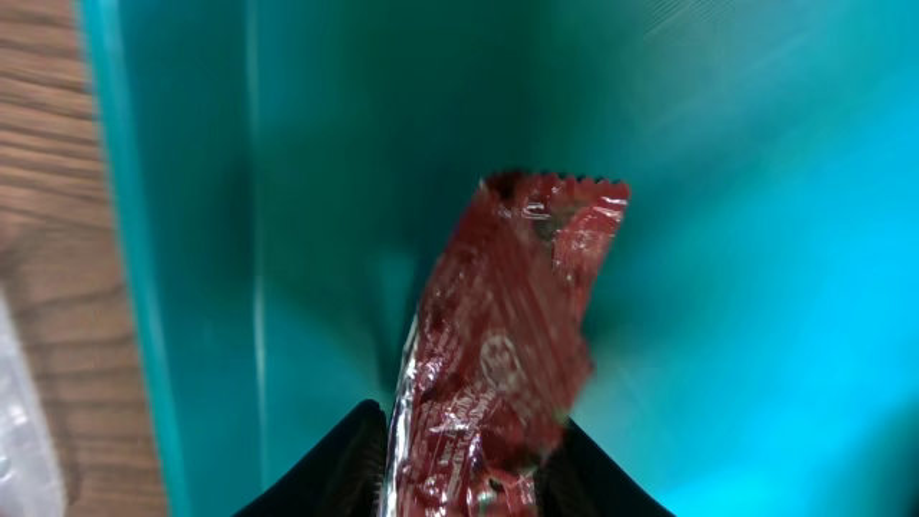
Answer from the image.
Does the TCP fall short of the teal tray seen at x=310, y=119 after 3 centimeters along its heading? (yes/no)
no

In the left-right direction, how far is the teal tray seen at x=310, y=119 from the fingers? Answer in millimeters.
left by 25 millimeters

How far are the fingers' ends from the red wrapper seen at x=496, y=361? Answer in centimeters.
approx. 2.4 centimeters

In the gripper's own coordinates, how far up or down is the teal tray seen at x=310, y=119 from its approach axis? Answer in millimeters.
up by 58 millimeters

